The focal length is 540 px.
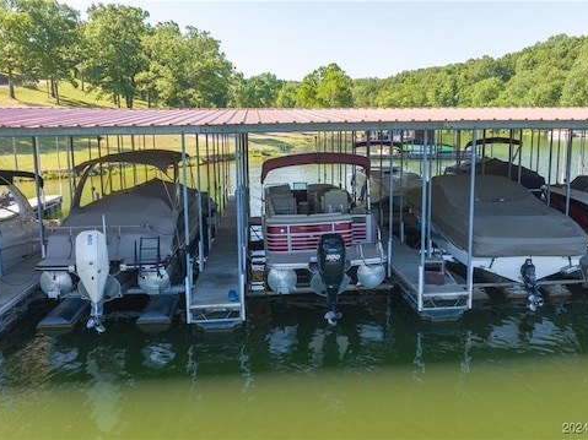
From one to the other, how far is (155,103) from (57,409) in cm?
4671

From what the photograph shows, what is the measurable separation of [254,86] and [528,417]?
2957 inches

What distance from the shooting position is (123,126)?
7453mm

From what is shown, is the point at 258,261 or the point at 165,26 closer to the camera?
the point at 258,261

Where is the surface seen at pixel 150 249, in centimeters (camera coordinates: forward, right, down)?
(867, -228, 47)

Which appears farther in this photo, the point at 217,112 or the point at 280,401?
the point at 217,112

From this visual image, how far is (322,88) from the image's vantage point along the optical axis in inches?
2369

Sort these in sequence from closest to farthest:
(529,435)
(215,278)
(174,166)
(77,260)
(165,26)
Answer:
(529,435) → (77,260) → (215,278) → (174,166) → (165,26)

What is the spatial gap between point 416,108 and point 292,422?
963 cm

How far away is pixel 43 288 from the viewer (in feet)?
27.2

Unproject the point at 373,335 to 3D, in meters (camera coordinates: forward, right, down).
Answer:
(8.29, 1.24, 1.78)

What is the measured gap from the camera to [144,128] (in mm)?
7524

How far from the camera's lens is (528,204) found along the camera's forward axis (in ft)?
32.5

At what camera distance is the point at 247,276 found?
32.1 feet

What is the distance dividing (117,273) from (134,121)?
2340 millimetres

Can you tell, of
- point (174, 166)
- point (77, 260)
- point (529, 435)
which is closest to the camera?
point (529, 435)

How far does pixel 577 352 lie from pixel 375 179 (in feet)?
30.2

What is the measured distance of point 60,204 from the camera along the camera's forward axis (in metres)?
17.6

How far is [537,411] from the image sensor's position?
6148 millimetres

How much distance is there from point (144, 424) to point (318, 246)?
3638mm

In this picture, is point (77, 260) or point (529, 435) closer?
point (529, 435)

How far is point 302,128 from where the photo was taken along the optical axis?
7.69 m

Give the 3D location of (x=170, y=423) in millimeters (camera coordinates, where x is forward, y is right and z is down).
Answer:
(6119, -1389, 2288)
